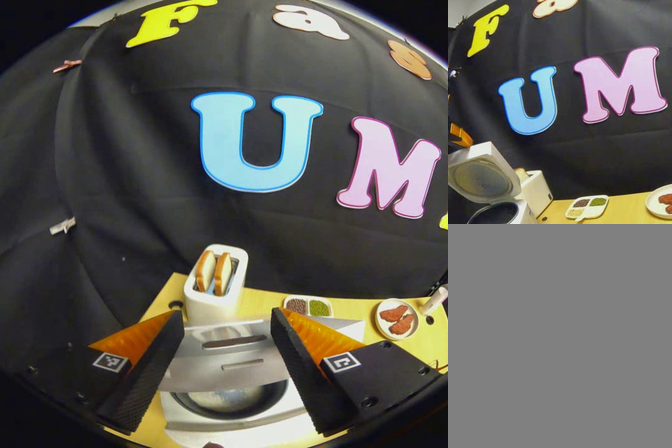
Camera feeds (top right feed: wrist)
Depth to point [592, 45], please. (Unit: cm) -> 84.4 cm
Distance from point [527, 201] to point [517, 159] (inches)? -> 11.1 in
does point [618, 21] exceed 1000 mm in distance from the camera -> No
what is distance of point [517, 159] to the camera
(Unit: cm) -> 98.5 cm
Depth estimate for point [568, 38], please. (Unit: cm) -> 88.8 cm
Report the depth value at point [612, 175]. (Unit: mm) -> 819 mm
